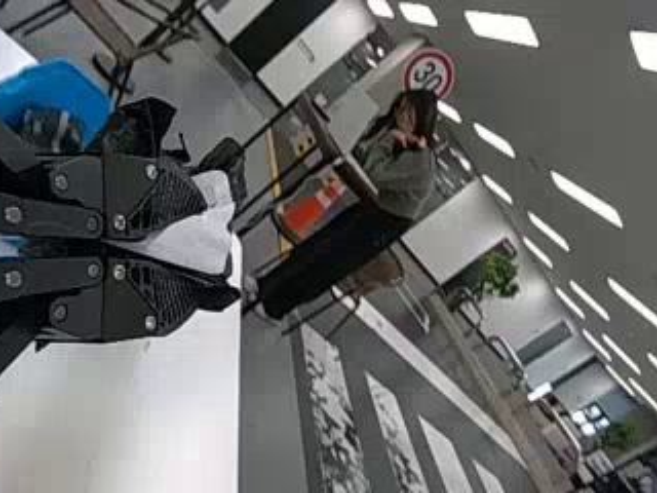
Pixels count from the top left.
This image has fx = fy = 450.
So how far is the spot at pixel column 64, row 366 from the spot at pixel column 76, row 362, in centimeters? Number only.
1.4
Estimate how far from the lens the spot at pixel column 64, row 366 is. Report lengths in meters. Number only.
0.411
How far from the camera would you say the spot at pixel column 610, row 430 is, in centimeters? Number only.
666.2
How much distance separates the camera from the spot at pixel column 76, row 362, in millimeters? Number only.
424
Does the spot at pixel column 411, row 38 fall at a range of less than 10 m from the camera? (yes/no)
yes
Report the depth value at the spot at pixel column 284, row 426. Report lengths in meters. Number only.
2.051
